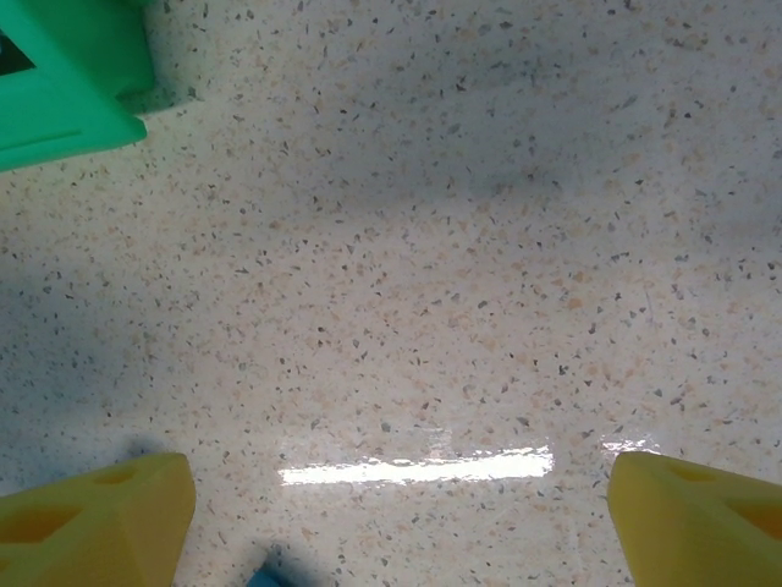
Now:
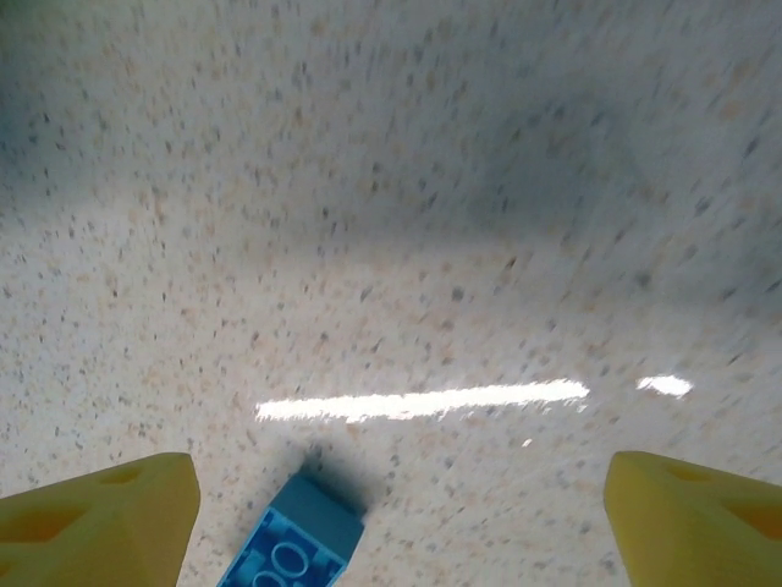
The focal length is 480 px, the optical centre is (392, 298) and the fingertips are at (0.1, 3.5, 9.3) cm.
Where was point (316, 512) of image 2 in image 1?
out of view
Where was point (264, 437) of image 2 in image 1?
[233, 537]
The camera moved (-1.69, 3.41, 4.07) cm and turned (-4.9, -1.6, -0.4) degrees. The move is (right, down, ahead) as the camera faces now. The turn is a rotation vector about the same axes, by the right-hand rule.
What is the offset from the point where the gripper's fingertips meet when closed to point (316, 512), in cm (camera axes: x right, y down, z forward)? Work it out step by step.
In image 1: out of view, so can't triangulate
Estimated depth ≈ 16.0 cm
Right of the camera = (x - centre x) × depth / focal length = (316 - 392) × 16.0 / 480 = -2.5 cm
Down from the camera = (y - centre y) × depth / focal length = (512 - 298) × 16.0 / 480 = 7.1 cm
Offset = (right, down, depth) - fingertips = (-2.5, 7.1, 16.0) - (0.1, 3.5, 9.3) = (-2.6, 3.6, 6.7) cm
Between the fingers? no
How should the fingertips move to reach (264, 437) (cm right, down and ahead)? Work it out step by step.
In image 1: (233, 537)
Lens distortion: small
Without the rotation = (233, 537) rotated by (4.9, 1.6, 0.4) degrees = (252, 485)
Parallax in y = 485 - 437 = 48 px
Pixels from centre = 485 - 298 = 187 px
Depth = (focal length × move down - pixels from centre × move ahead) / parallax = (480 × 3.41 - 187 × 4.07) / 48 = (1636.8 - 761.09) / 48 = 875.71 / 48 = 18.2 cm
Right of the camera = (x - centre x) × depth / focal length = (264 - 392) × 18.2 / 480 = -4.9 cm
Down from the camera = (y - centre y) × depth / focal length = (437 - 298) × 18.2 / 480 = 5.3 cm
Offset = (right, down, depth) - fingertips = (-4.9, 5.3, 18.2) - (0.1, 3.5, 9.3) = (-5.0, 1.8, 8.9) cm
Between the fingers? no
